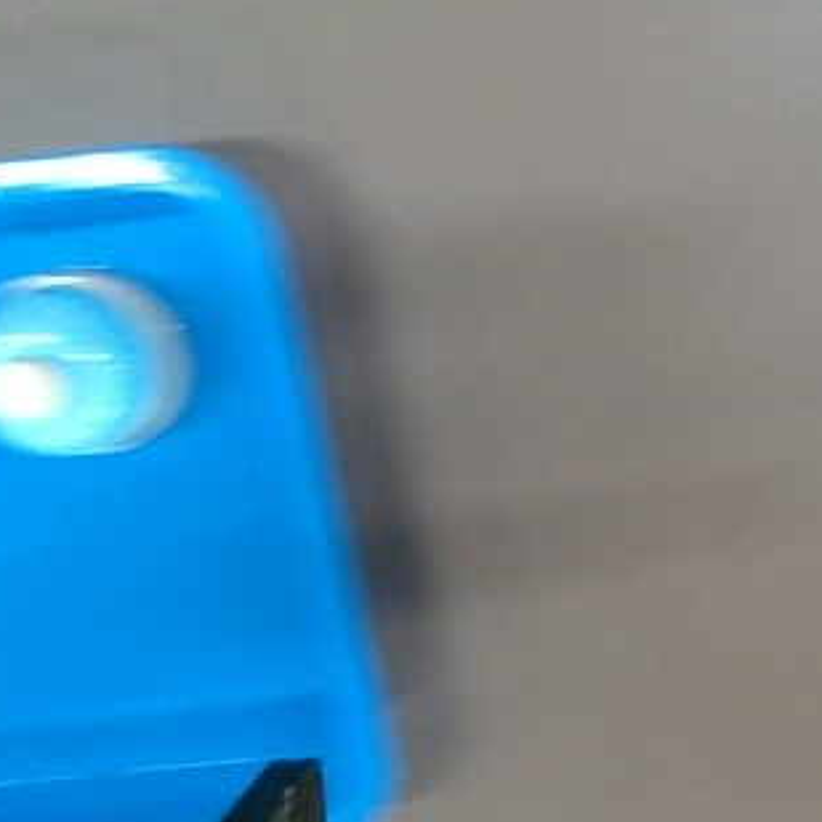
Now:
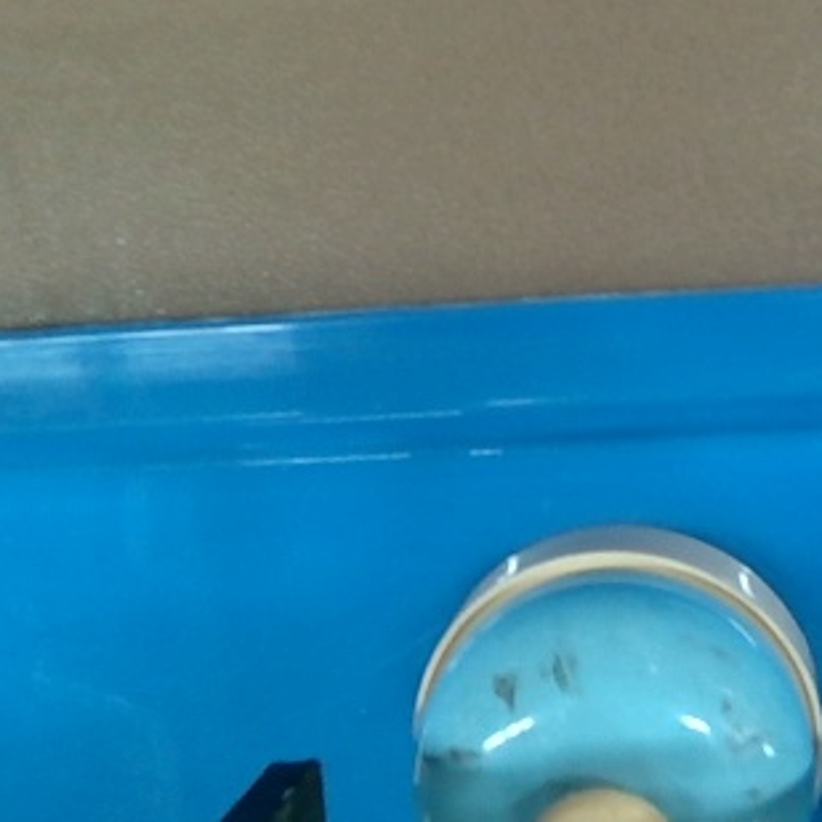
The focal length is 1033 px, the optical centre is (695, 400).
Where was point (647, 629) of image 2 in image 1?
[44, 300]
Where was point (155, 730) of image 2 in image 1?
out of view
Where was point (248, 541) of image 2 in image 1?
out of view
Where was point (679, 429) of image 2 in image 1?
[83, 220]
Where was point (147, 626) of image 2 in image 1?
out of view
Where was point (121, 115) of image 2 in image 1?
out of view
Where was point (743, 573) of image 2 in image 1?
[122, 285]
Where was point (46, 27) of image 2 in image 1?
out of view
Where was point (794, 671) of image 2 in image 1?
[129, 322]
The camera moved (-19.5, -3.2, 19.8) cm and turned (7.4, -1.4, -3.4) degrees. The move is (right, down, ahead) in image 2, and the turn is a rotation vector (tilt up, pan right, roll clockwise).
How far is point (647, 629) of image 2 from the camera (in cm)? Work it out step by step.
In image 1: (44, 300)
Lens distortion: small
Without the rotation = (44, 300) rotated by (-7.4, 1.4, 3.4) degrees = (86, 397)
Parallax in x = 86 - 647 = -561 px
Pixels from centre = 86 - 695 = -609 px
Depth = (focal length · move right - pixels from centre · move ahead) / parallax = (1033 · (-19.5) - (-609) · 19.8) / (-561) = (-20143.5 - (-12058.2)) / (-561) = -8085.3 / (-561) = 14.4 cm
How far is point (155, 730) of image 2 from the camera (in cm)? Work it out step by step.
In image 1: out of view, so can't triangulate
Depth ≈ 17.3 cm
